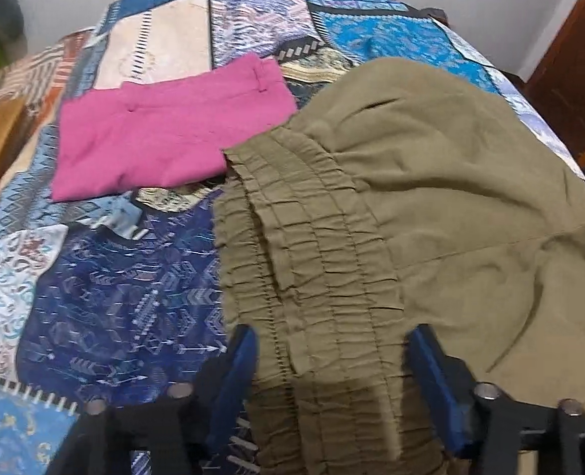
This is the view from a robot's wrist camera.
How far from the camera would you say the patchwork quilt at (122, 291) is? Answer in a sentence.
The patchwork quilt at (122, 291) has a depth from the camera of 18.4 cm.
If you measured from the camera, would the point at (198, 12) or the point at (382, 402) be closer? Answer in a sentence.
Of the point at (198, 12) and the point at (382, 402), the shallower in depth is the point at (382, 402).
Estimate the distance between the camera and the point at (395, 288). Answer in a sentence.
From the lens, the point at (395, 288) is about 11.6 cm away.
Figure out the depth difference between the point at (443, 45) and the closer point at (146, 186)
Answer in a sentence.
Seen from the camera, the point at (443, 45) lies further off than the point at (146, 186) by about 12.1 cm.
